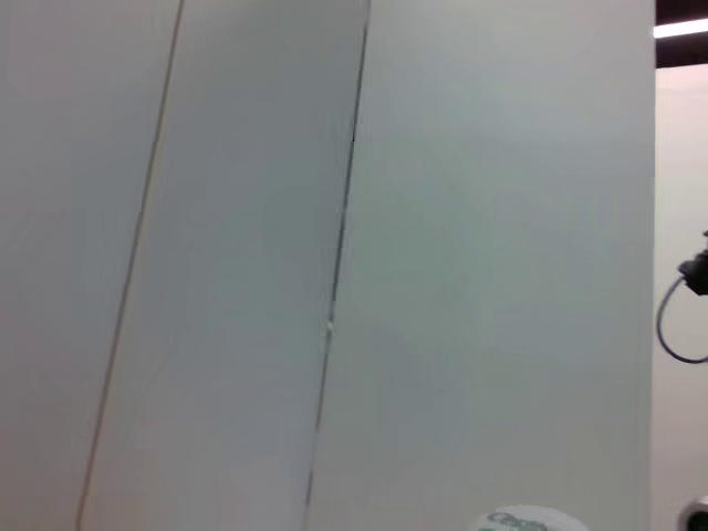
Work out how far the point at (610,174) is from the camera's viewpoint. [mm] The range from the camera to the point at (610,174) is 843 millimetres.
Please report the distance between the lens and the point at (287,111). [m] The point at (287,111) lies at roughly 0.784 metres from the camera.
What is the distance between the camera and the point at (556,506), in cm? Measured from the camera, the point at (556,506) is 77.5 centimetres away.
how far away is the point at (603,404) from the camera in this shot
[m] Seen from the camera, the point at (603,404) lies at a depth of 0.784 metres.
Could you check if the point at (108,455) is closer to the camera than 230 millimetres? Nope.
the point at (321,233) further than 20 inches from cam Yep.
